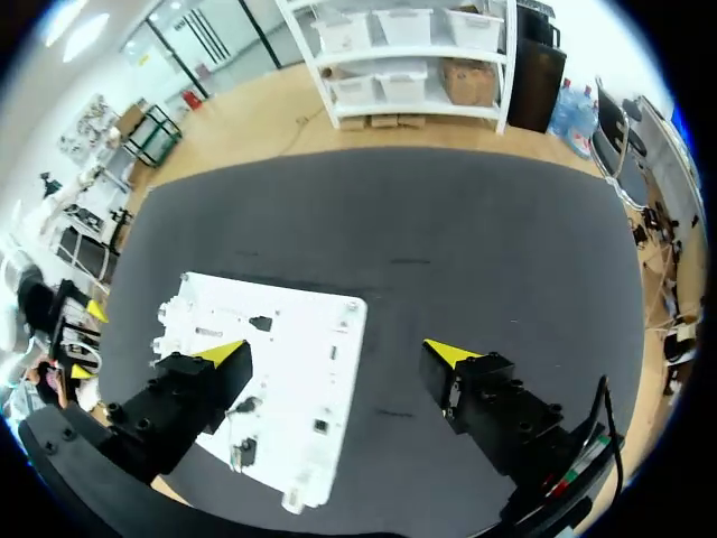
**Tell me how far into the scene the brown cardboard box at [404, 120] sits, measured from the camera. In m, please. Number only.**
1.222

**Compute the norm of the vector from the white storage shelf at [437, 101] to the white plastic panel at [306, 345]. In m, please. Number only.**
1.456

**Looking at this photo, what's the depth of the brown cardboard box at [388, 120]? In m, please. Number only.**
1.248

